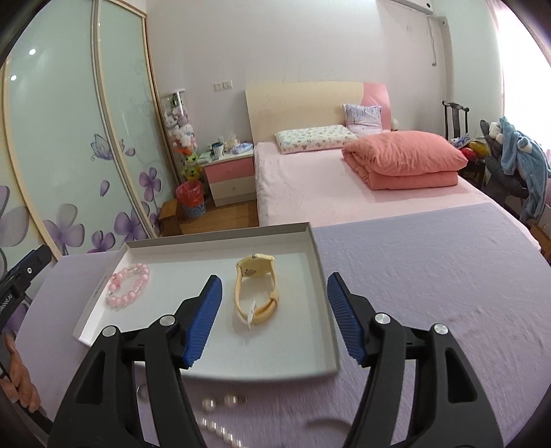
Tell me how far into the scene the point at 195,70 sits, measured from the camera. Give it in cm. Number only.
150.2
Tell me how far into the scene the point at 175,342 sits, measured from the camera. Give it in cm. Number only.
6.4
Tell me how far into the scene the point at 210,92 sits, measured from the camera. Give it in cm. Number only.
165.1
Tell me how far into the scene the point at 270,57 sits, measured from the camera. Give it in cm. Number only.
151.2
Tell me how far into the scene the point at 282,227 sits, measured from the camera. Give it in cm. Number only.
29.9
Tell me how far into the scene the point at 357,334 sits, measured from the camera. Give it in cm. Number only.
6.9
Estimate depth: the point at 212,270. Give it in cm. Number only.
28.0
